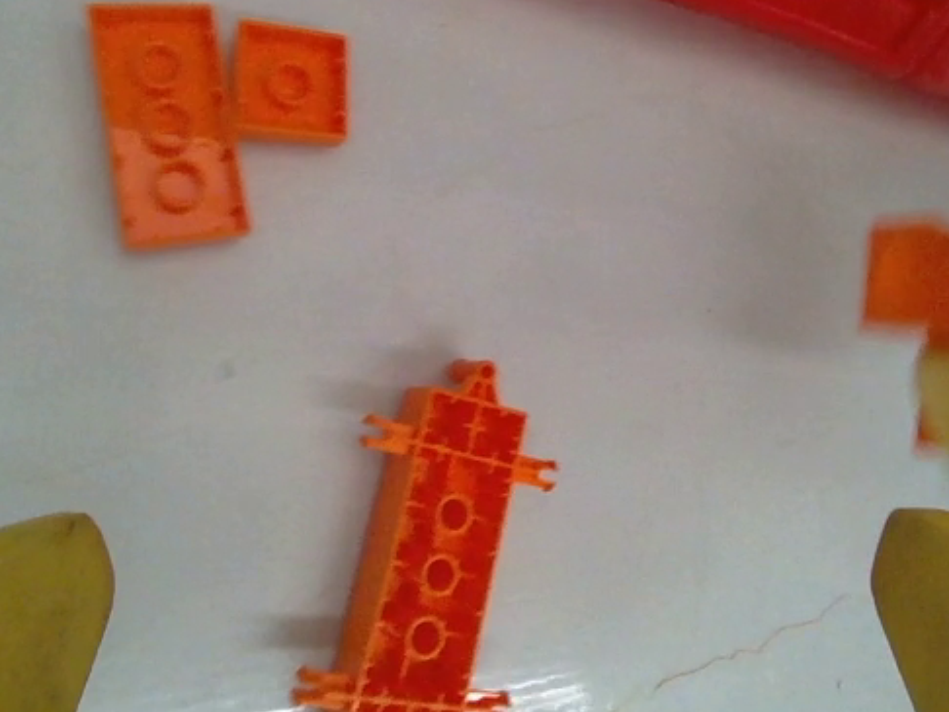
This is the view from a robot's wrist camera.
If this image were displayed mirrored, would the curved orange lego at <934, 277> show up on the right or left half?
Left.

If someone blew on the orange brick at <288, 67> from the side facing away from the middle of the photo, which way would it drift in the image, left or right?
Right.

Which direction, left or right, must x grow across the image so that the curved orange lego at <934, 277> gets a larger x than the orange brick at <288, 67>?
Right.

